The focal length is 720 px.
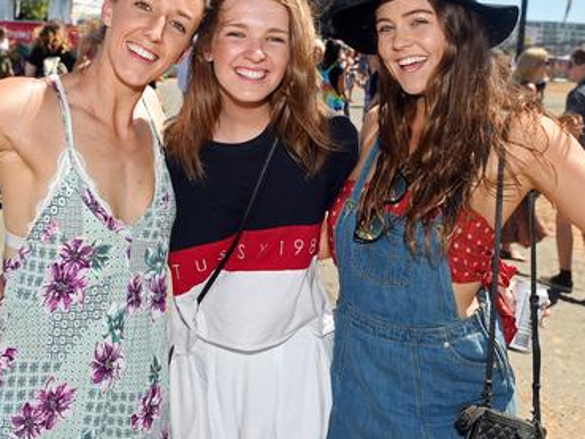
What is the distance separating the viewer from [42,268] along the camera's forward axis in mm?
1635

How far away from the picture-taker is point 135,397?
1825 millimetres

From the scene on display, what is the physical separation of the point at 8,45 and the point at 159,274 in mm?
18896

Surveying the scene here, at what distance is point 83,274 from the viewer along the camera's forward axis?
1.66 metres

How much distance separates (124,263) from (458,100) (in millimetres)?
992

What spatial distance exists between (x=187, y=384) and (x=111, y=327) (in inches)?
19.0

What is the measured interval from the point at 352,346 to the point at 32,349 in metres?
0.87

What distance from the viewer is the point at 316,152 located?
2.19 metres

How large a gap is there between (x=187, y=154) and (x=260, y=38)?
0.42 m

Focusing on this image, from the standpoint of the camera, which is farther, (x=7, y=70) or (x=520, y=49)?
(x=520, y=49)

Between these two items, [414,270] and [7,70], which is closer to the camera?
[414,270]

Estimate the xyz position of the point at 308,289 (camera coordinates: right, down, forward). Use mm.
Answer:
(47, 211, 2179)

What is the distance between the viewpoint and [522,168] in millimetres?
1816

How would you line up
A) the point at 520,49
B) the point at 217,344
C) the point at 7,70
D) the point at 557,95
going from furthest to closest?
the point at 557,95
the point at 520,49
the point at 7,70
the point at 217,344

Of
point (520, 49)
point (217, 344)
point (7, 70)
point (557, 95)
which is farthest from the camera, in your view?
point (557, 95)

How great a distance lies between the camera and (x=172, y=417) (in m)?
2.16

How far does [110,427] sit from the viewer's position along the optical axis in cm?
180

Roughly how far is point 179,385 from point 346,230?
2.26 feet

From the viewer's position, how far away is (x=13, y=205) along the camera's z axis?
1683 mm

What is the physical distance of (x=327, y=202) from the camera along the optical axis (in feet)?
7.24

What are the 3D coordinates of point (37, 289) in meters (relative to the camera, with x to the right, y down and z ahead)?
(-0.59, 0.16, 1.64)

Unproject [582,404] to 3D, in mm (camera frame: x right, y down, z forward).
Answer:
(1564, 1000, 3948)

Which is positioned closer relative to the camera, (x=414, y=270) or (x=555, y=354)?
(x=414, y=270)
